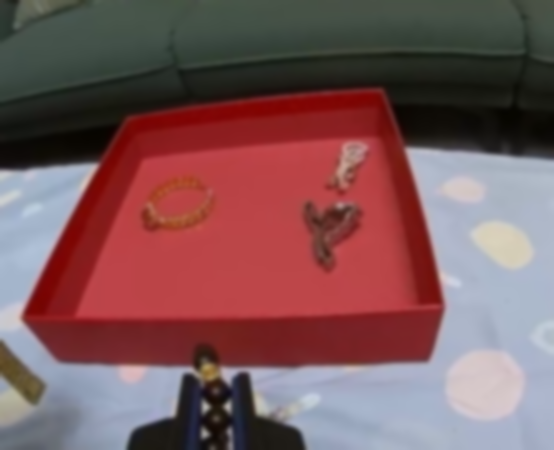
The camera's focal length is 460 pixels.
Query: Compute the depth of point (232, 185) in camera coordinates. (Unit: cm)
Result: 39.3 cm
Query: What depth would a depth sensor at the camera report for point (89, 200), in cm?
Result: 33.7 cm
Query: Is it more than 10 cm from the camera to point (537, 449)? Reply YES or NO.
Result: YES
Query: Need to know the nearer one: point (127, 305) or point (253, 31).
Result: point (127, 305)
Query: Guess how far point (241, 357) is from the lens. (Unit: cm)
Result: 25.0 cm
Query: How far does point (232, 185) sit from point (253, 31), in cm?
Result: 56.8 cm
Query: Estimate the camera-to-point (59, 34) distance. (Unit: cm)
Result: 100.7 cm
